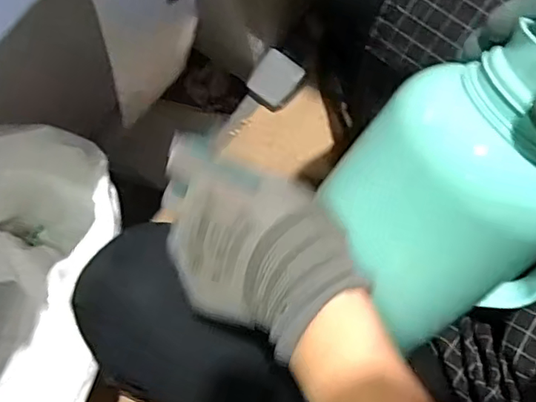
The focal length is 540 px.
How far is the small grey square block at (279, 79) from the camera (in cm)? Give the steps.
Edge pixels: (291, 58), (258, 103)
True size ~ 9.1 cm
Size in pixels = sqrt((291 - 258)**2 + (103 - 58)**2) = 56 px
Depth = focal length * true size / size in pixels = 540 * 9.1 / 56 = 87.8 cm
